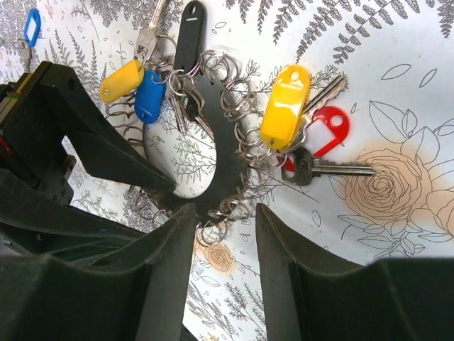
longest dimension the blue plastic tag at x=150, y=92 4.1 centimetres
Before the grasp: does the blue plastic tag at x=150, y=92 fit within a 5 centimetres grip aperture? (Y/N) Y
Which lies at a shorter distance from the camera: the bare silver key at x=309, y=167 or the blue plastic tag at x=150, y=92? The bare silver key
